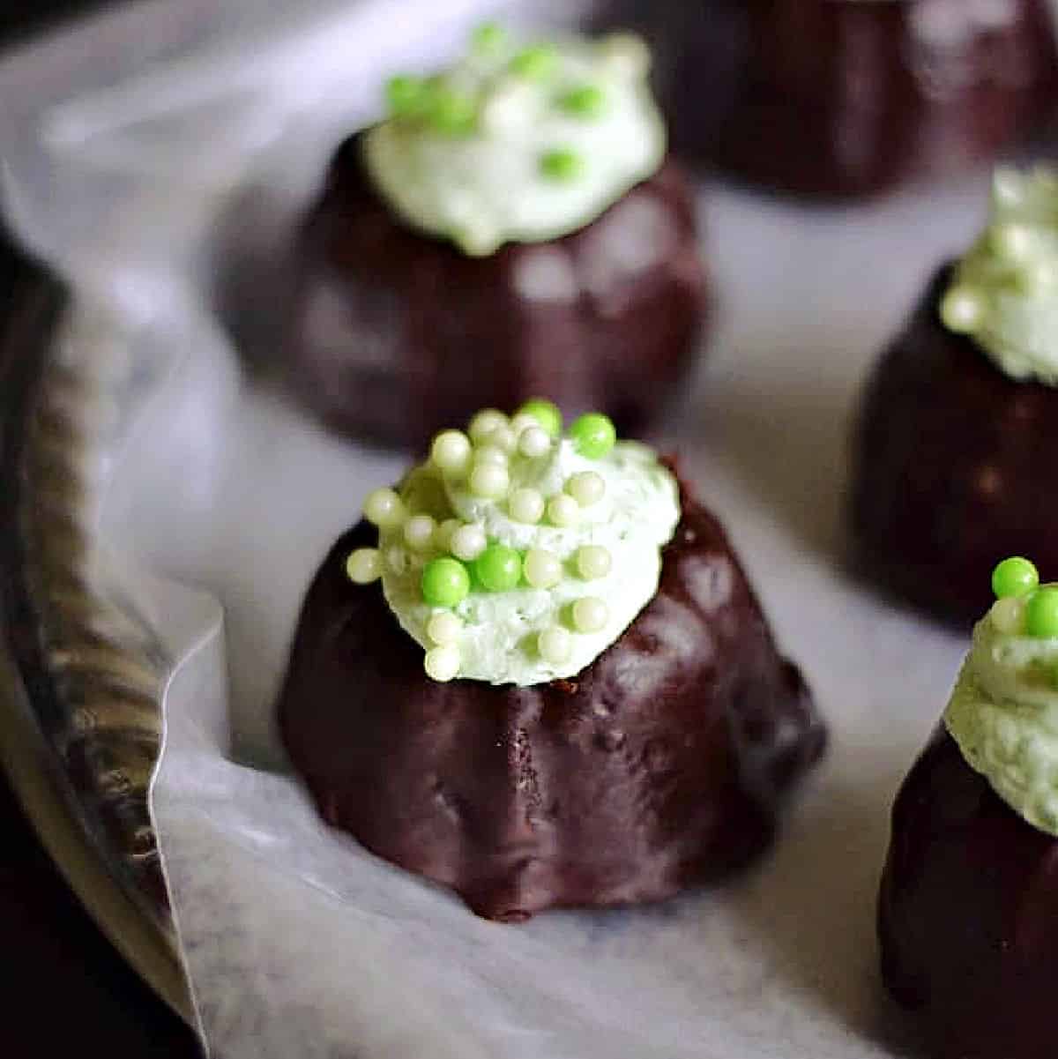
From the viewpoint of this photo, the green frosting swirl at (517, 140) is 35.5 cm away.
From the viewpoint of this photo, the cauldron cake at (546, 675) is 29.9 cm away.
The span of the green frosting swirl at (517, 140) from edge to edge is 3.8 cm.
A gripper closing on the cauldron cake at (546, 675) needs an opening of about 5.8 cm.
